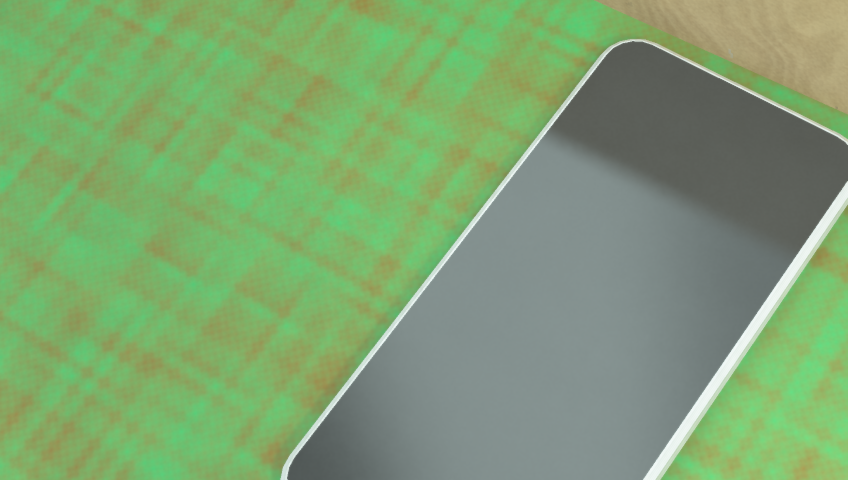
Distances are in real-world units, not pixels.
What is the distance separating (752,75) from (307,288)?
0.13 m

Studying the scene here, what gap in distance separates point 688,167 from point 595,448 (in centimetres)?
8.0

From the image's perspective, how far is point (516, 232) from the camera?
0.42 m

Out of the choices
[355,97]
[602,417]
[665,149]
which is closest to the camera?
[602,417]

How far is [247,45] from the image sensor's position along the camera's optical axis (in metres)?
0.47

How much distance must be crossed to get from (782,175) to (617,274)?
0.164 ft

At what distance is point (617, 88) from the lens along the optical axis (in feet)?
1.43

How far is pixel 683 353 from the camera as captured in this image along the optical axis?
39.7cm

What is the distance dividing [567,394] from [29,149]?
0.559 ft

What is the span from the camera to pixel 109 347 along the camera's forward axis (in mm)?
428

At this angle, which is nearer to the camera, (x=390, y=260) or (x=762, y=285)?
(x=762, y=285)

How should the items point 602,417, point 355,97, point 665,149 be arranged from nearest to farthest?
point 602,417, point 665,149, point 355,97

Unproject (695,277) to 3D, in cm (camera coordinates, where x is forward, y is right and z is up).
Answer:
(40.7, 6.7, -0.9)

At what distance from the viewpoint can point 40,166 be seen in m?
0.46

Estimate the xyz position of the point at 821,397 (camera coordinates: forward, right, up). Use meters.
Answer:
(0.396, 0.095, -0.038)

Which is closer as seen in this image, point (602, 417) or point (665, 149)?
point (602, 417)

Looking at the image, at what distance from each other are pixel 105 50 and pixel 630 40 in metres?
0.15

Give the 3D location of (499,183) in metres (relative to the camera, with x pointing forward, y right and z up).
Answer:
(0.436, 0.020, 0.015)

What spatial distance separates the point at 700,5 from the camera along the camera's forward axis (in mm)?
432

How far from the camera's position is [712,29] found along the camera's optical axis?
1.436 feet

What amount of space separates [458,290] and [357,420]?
42mm

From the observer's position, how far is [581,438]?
1.280 feet

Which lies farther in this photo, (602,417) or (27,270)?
(27,270)
